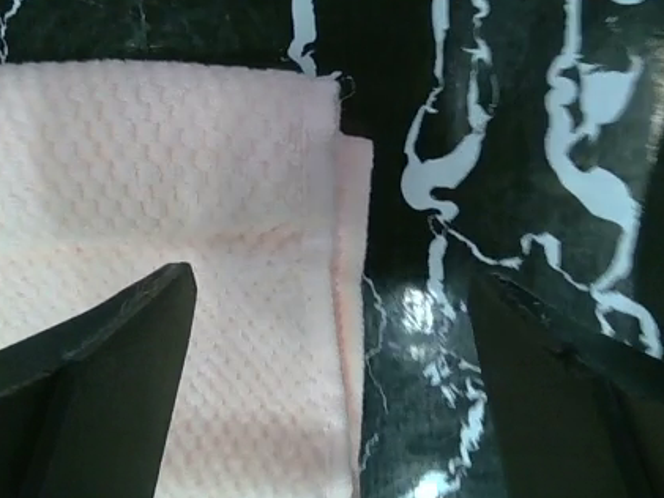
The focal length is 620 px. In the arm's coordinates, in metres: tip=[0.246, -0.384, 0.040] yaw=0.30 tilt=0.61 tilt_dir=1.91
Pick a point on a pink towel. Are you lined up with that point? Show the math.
Pink towel: at (5, 196)
Going straight down, the gripper lands at: (332, 271)
Offset right in the image ≈ -0.083 m
Offset up in the image ≈ 0.019 m
Image right, in the arm's axes = (cos(yaw), sin(yaw)) = (cos(0.30), sin(0.30)) = (0.955, 0.296)
Image up, in the arm's axes = (-sin(yaw), cos(yaw)) = (-0.296, 0.955)
Move = offset right · image right + offset up · image up = -0.083 · (0.955, 0.296) + 0.019 · (-0.296, 0.955) = (-0.085, -0.006) m
New position = tip + move = (0.246, -0.384) + (-0.085, -0.006) = (0.161, -0.390) m
Length of the move = √((-0.085)² + (-0.006)²) = 0.085 m
Lined up (within 0.02 m)? 0.085 ≥ 0.02, so no
